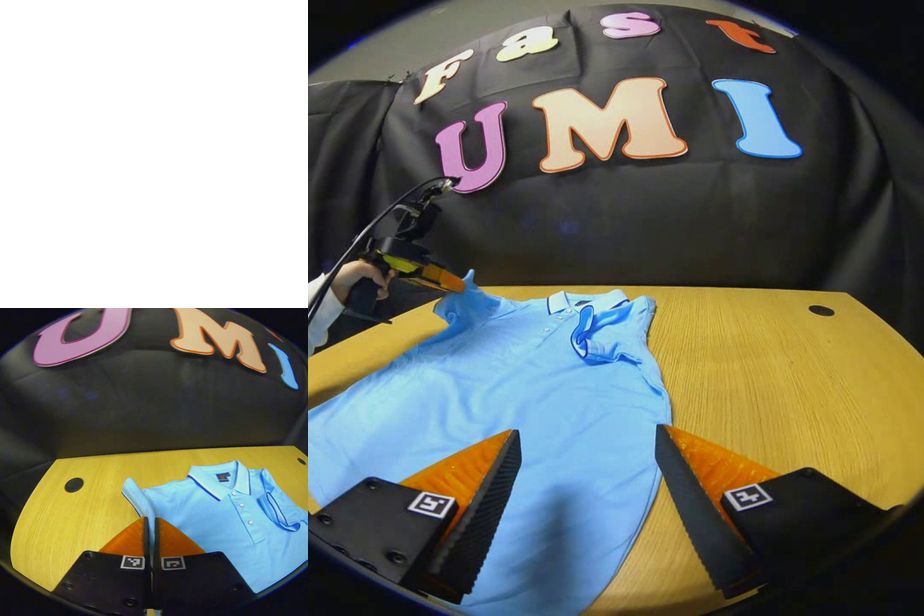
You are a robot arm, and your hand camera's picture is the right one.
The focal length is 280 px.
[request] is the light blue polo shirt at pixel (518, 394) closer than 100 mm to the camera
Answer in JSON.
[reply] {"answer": false}
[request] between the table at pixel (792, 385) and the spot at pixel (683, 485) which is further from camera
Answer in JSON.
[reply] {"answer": "table at pixel (792, 385)"}
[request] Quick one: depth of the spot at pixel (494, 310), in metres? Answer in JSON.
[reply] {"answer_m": 0.520}
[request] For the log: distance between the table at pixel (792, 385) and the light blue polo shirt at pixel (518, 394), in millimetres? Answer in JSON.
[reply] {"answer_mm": 313}
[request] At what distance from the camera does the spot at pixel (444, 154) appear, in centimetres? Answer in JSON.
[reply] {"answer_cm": 59.5}
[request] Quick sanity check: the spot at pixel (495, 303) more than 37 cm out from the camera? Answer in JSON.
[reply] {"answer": true}
